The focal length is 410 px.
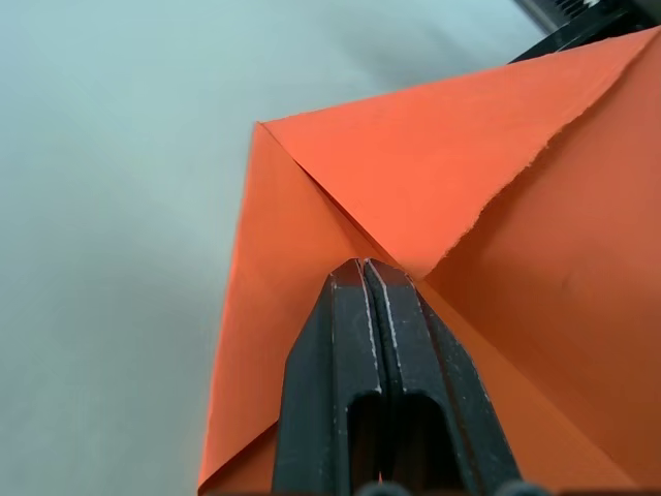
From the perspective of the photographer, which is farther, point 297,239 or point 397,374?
point 297,239

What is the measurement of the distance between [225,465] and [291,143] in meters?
0.083

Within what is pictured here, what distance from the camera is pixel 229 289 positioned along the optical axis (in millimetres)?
95

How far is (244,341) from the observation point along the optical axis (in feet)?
0.282

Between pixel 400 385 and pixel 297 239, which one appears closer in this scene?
pixel 400 385

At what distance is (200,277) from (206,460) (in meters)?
0.043

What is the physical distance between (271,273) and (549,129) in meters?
0.071

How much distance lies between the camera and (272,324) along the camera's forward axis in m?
0.087

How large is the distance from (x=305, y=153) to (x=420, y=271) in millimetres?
47

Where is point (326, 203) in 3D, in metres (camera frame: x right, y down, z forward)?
(-0.001, -0.012, 0.108)

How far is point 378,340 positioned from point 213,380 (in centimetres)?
4.5

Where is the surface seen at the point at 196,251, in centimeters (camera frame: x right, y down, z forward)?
(-3.5, 0.1, 10.6)

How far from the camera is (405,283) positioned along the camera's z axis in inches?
3.01

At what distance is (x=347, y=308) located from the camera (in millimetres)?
68

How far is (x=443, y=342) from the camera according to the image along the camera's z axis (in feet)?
0.216

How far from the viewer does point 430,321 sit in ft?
0.227

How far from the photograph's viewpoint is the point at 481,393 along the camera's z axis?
0.199ft

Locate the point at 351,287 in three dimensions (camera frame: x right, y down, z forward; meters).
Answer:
(0.004, 0.007, 0.072)

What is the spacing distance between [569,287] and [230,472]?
3.39 inches

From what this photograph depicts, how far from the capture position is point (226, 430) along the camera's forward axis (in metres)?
0.078
